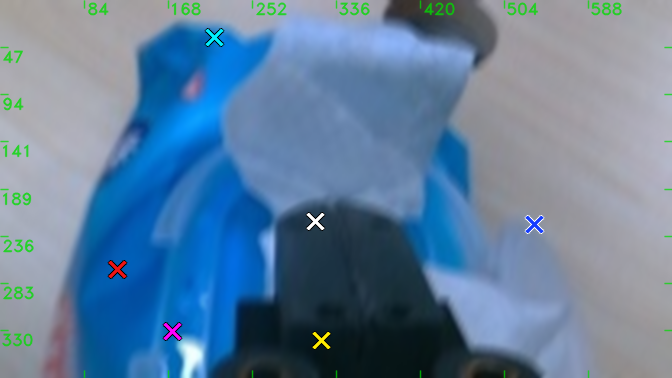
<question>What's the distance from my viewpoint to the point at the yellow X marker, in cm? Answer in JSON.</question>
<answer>{"estimate_cm": 7.9}</answer>
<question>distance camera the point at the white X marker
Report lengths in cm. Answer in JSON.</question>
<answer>{"estimate_cm": 11.0}</answer>
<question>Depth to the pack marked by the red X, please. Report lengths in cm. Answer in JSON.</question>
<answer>{"estimate_cm": 16.2}</answer>
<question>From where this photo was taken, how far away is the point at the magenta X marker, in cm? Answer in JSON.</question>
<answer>{"estimate_cm": 14.4}</answer>
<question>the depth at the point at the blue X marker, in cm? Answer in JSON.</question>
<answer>{"estimate_cm": 26.1}</answer>
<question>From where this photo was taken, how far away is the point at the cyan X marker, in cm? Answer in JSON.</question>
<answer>{"estimate_cm": 19.1}</answer>
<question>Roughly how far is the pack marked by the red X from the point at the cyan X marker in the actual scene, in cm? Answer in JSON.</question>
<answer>{"estimate_cm": 6.9}</answer>
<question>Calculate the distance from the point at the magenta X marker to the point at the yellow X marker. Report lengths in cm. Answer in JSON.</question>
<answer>{"estimate_cm": 7.4}</answer>
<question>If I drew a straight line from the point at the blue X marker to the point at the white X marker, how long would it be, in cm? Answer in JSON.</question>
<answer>{"estimate_cm": 16.9}</answer>
